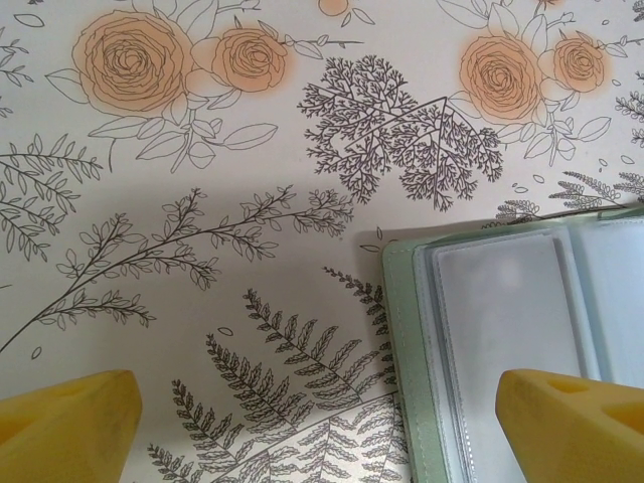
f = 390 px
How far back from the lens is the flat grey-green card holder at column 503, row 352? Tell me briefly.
That's 5.5 inches.
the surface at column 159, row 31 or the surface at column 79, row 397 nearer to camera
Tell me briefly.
Closer: the surface at column 79, row 397
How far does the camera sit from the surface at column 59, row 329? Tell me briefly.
Approximately 4.9 inches.
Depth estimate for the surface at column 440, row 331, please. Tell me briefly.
The surface at column 440, row 331 sits about 5.4 inches away.
